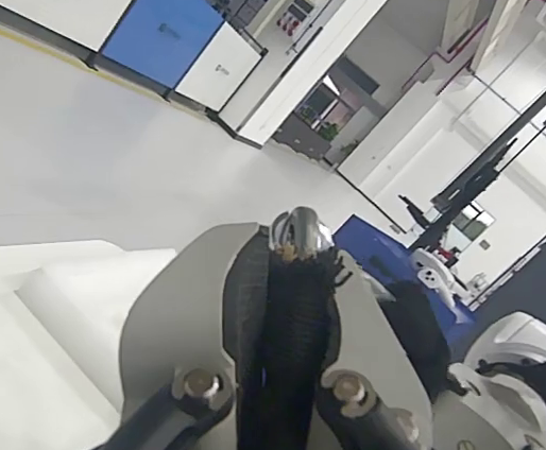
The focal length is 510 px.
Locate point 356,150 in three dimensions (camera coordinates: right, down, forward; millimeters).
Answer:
(1191, -1065, 7465)

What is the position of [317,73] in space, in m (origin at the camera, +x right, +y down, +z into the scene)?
(0.438, -1.511, 5.246)

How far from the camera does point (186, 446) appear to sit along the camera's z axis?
8.1cm

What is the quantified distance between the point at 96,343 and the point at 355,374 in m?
0.451

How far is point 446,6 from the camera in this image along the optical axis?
23.264 feet

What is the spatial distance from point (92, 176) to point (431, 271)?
5.888 feet

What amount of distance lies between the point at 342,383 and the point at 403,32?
7926 mm

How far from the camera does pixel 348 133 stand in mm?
7532

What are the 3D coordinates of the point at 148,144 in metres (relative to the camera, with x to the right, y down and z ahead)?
(-0.884, -0.566, 3.613)

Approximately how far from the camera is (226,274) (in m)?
0.103

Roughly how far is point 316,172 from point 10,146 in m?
4.979

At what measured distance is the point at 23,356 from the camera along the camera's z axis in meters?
0.447

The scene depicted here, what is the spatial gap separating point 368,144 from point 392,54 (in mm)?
1290

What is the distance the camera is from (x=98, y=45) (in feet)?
13.365

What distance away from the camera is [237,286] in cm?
10.4

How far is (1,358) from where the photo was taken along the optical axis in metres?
0.427

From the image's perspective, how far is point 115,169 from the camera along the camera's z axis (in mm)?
2826
